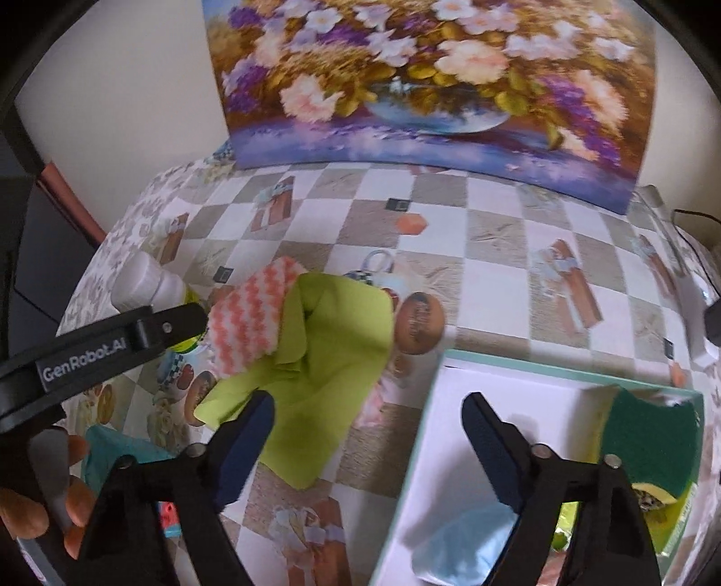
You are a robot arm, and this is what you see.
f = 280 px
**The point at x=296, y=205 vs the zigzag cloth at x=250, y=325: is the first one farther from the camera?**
Yes.

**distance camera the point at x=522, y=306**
20.4 cm.

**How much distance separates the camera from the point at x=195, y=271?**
28.6 cm.

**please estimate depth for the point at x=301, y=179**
33.1 cm.

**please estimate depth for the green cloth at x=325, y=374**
19.4 cm.

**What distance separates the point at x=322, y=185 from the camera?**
31.4 cm.

